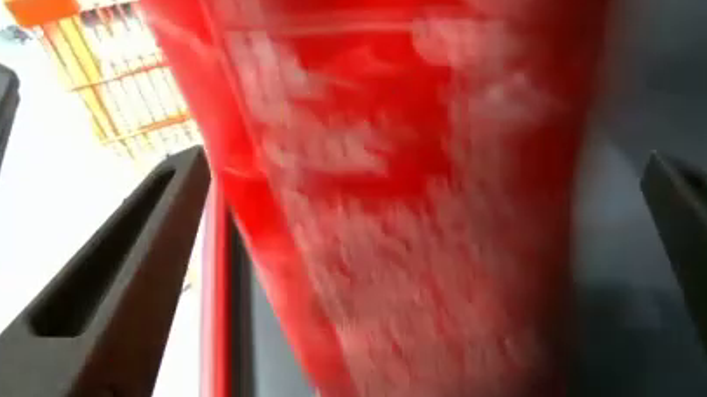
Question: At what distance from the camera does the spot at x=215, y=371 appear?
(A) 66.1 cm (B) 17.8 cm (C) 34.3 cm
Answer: (B)

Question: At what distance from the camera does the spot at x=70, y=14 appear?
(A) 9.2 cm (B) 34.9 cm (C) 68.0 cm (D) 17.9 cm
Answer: (C)

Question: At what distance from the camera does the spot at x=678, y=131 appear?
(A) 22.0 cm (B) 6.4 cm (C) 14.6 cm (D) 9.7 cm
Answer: (A)

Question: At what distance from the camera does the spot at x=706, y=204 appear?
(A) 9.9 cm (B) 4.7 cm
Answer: (A)

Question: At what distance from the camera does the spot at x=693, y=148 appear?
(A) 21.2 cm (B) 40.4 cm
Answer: (A)

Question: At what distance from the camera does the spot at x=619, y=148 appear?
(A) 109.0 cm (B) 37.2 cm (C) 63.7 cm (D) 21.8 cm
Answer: (D)

